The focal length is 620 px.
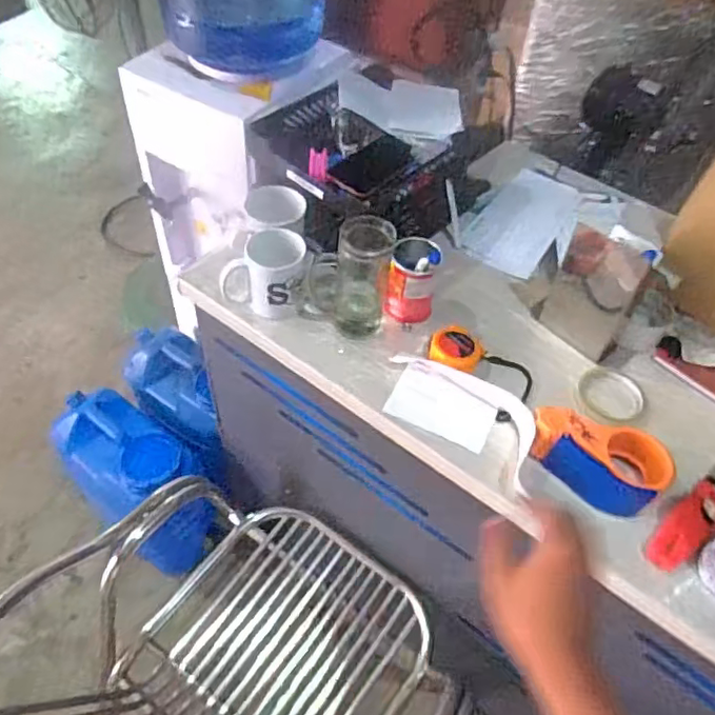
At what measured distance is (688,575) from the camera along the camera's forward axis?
0.688m

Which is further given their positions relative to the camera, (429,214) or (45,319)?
(45,319)

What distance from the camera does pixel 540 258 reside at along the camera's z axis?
0.982m

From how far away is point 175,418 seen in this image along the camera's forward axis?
1.375 meters

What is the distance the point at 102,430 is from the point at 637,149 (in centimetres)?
128.0

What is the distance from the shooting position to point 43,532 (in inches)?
63.07

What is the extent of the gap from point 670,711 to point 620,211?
0.749m

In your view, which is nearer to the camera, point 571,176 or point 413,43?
point 571,176

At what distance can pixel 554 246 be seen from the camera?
988 mm

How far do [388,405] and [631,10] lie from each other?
188.6cm

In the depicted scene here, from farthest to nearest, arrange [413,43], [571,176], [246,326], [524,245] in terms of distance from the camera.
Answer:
[413,43] → [571,176] → [524,245] → [246,326]

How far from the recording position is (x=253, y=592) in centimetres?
112.0

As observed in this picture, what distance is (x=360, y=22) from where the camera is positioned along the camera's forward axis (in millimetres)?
1340

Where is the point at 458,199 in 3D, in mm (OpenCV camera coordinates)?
(164, -256, 1004)

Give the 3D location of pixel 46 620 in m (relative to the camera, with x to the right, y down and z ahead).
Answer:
(-0.735, 0.623, 1.452)

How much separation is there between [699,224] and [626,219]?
0.201 metres

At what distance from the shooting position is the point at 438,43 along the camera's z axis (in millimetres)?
1349

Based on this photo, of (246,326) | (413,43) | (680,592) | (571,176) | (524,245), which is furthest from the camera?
(413,43)

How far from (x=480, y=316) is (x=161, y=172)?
719 millimetres

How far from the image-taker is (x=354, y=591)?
1.121 metres

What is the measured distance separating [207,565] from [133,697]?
233 millimetres

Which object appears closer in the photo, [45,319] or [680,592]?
[680,592]

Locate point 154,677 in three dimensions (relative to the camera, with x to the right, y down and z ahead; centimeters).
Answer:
(-33.2, 52.4, 100.4)
